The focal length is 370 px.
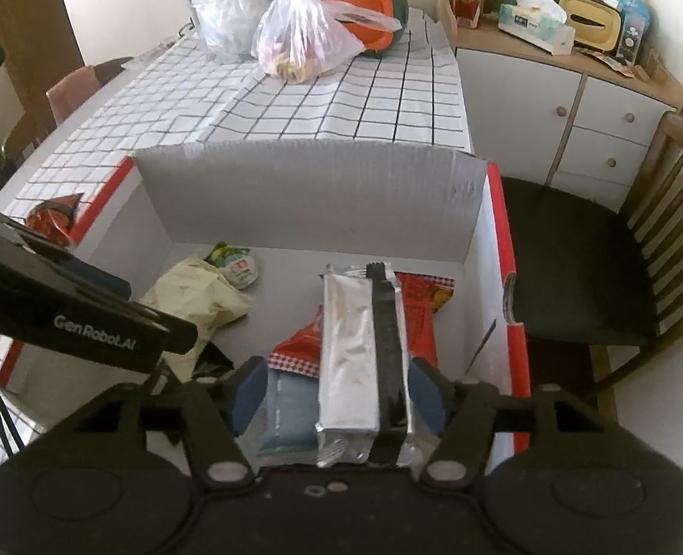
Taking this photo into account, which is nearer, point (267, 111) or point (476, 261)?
point (476, 261)

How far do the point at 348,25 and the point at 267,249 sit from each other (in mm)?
413

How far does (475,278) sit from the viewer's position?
24.7 cm

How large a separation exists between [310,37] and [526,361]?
1.725 ft

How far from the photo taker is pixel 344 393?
0.506 ft

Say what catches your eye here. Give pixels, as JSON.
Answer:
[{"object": "silver foil packet", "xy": [364, 352]}]

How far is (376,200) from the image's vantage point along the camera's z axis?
0.263 metres

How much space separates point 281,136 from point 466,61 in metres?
0.447

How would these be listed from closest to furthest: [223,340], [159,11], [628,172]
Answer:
[223,340] < [628,172] < [159,11]

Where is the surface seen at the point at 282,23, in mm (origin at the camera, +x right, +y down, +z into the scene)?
(-92, -399, 479)

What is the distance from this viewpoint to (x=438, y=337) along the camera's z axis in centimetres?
26.3

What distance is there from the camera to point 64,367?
19.6 cm

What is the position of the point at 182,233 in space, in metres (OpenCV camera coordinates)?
(-0.147, -0.041, 0.322)

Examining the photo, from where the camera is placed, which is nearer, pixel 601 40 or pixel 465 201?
pixel 465 201

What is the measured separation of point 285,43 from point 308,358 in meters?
0.513

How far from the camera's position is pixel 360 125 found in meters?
0.440

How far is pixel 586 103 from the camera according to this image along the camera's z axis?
0.613 m

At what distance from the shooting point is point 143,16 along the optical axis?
850 mm
